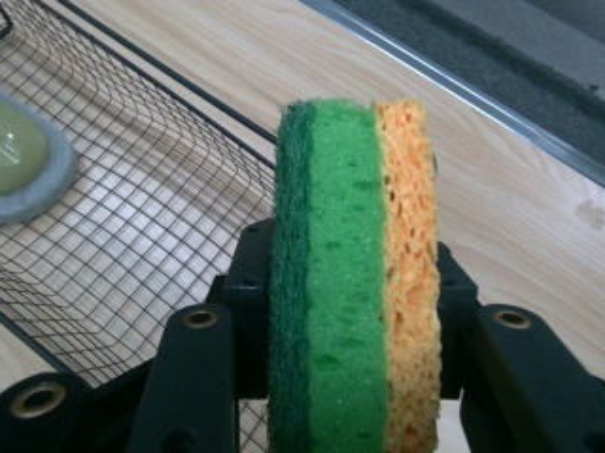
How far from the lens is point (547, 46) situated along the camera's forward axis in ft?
3.965

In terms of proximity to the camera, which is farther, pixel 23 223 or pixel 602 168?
pixel 602 168

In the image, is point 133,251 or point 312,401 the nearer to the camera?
point 312,401

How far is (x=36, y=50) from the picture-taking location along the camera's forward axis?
0.330m

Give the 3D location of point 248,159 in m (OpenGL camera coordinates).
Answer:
(-0.042, 0.052, -0.317)

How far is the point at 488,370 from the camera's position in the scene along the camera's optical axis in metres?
0.065

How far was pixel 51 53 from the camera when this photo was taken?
331 mm

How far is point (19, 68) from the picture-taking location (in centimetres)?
32.3

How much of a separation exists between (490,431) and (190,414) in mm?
48

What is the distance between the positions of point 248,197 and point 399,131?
241 mm

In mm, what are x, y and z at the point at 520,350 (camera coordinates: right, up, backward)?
(34, -19, -65)

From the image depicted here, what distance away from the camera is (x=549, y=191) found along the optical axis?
1.104ft

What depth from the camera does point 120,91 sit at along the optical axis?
1.066 ft

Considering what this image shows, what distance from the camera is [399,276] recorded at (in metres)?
0.066

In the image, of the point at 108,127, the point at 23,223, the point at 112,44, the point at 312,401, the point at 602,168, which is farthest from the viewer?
the point at 602,168

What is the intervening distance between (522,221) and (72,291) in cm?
33.4

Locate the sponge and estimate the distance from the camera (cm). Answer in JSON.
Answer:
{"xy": [356, 274], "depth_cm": 6.4}

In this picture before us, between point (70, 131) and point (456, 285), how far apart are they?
0.322 m
